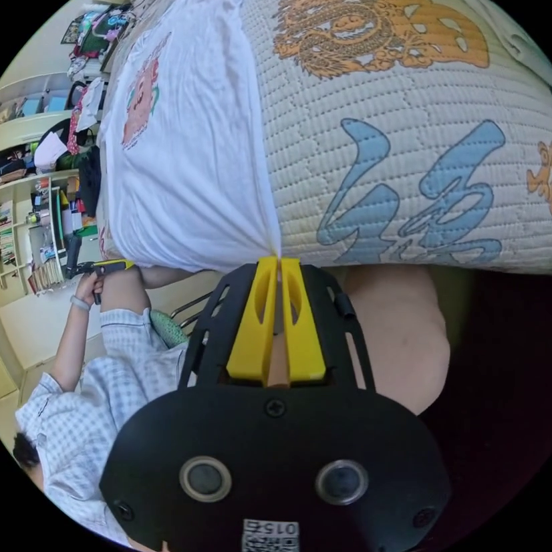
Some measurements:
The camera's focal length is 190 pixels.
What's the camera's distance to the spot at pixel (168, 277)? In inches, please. Close to 19.0 inches.
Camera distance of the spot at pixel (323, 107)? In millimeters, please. Maybe 78 millimeters.
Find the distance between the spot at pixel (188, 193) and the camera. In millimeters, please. Looks like 161 millimeters.
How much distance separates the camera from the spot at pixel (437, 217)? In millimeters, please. I'd say 75 millimeters.
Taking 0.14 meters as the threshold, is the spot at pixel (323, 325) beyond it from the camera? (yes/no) No.
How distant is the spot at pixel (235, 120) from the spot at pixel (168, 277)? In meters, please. Looks like 0.478 meters.
